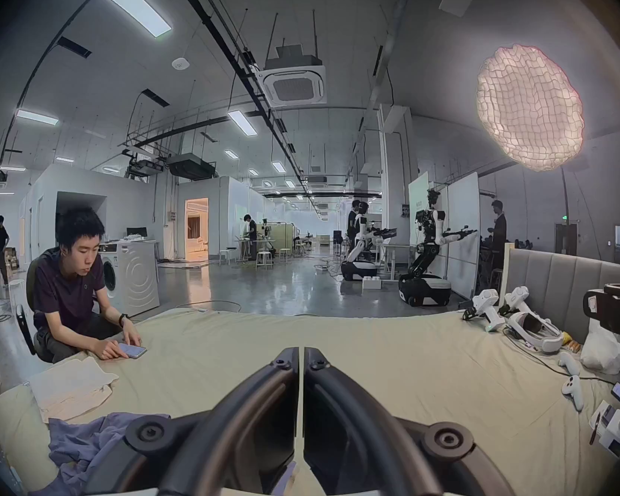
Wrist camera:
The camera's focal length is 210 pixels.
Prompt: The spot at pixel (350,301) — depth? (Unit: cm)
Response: approximately 279.3 centimeters

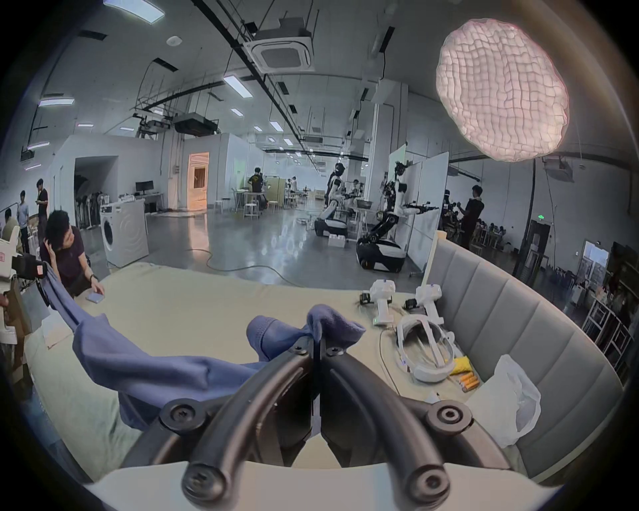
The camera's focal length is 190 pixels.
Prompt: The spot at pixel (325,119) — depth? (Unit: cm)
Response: approximately 614.6 centimeters

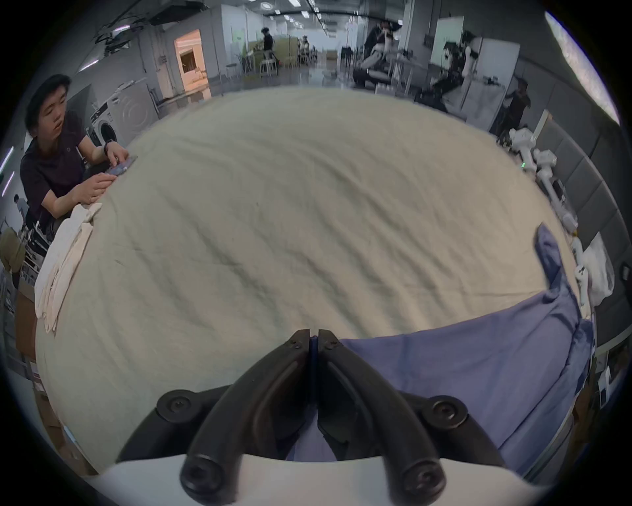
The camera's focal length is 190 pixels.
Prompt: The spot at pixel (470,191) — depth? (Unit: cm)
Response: approximately 25.0 centimeters

